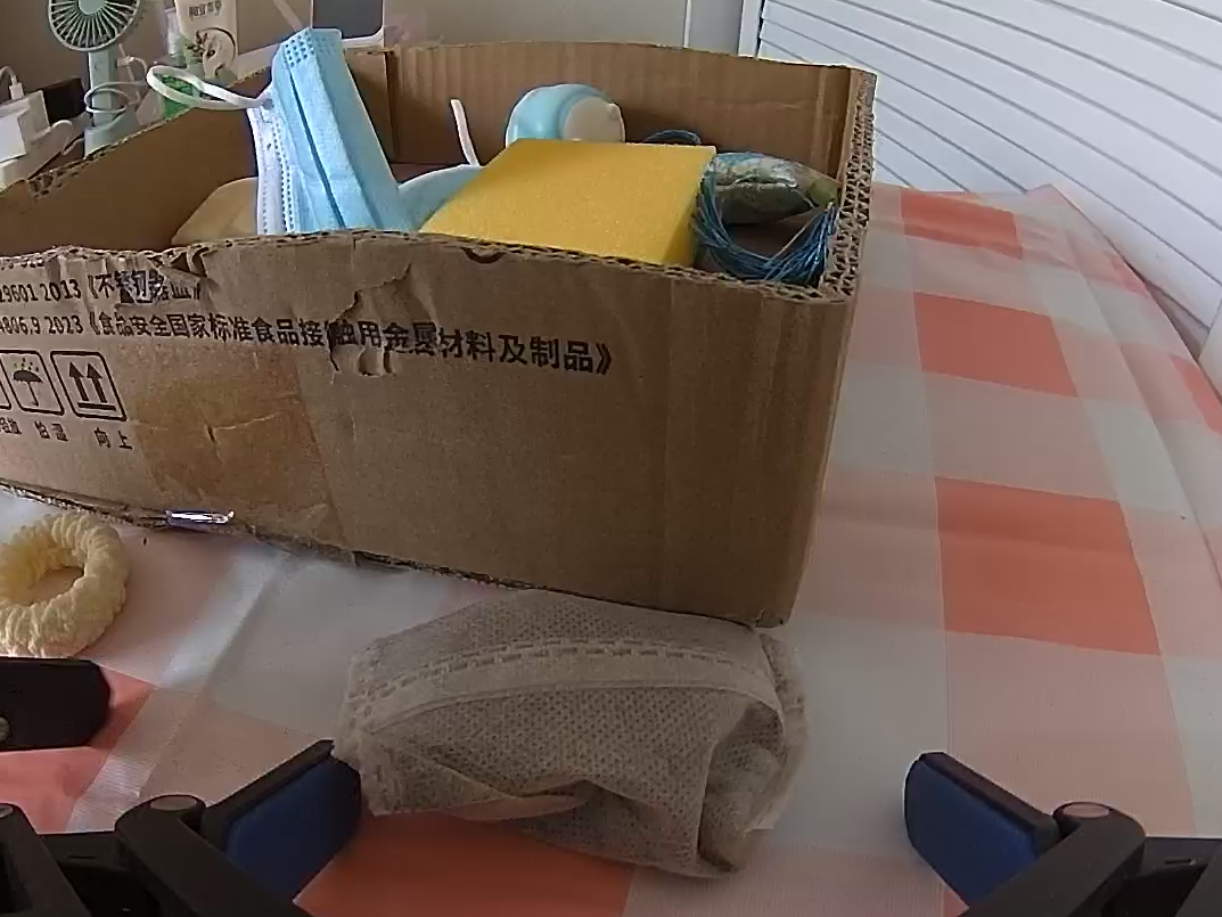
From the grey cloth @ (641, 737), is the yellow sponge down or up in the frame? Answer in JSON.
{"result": "up"}
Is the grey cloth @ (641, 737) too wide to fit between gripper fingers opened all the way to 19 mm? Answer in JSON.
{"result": true}
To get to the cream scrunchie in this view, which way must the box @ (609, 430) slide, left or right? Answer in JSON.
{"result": "left"}
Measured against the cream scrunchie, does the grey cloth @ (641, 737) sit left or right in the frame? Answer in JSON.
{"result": "right"}
